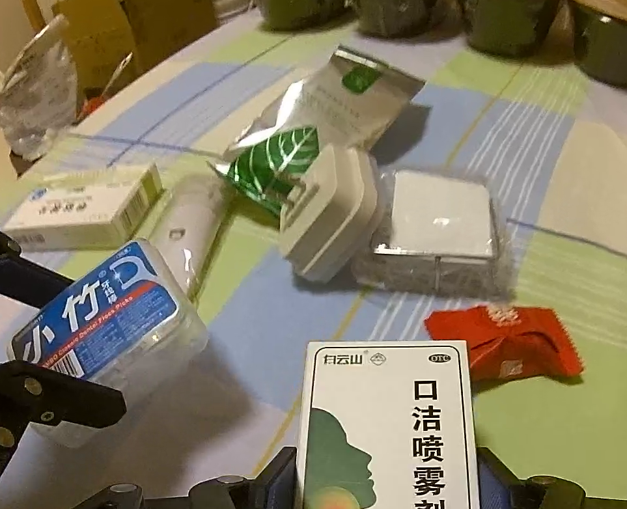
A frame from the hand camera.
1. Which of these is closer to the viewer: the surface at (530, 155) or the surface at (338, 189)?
The surface at (338, 189) is closer.
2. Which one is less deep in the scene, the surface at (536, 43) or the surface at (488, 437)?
The surface at (488, 437) is in front.
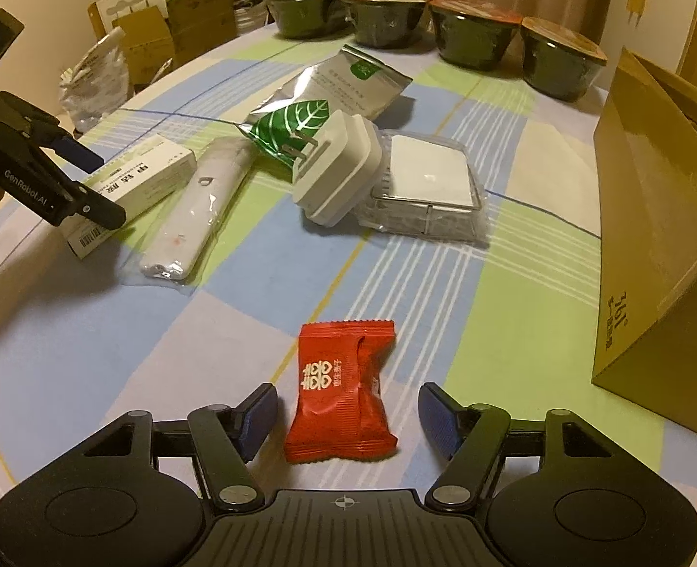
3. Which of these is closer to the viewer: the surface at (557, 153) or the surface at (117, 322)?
The surface at (117, 322) is closer.
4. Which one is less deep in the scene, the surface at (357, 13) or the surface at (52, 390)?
The surface at (52, 390) is in front.
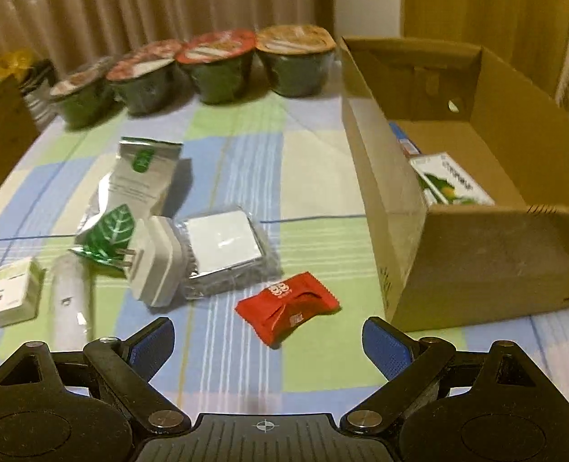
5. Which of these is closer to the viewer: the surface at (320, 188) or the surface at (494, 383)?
The surface at (494, 383) is closer.
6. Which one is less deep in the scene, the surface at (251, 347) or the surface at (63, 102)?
The surface at (251, 347) is in front.
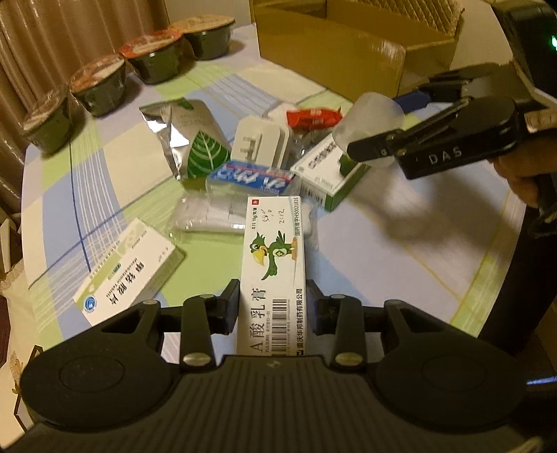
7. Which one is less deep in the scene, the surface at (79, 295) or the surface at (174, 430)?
The surface at (174, 430) is in front.
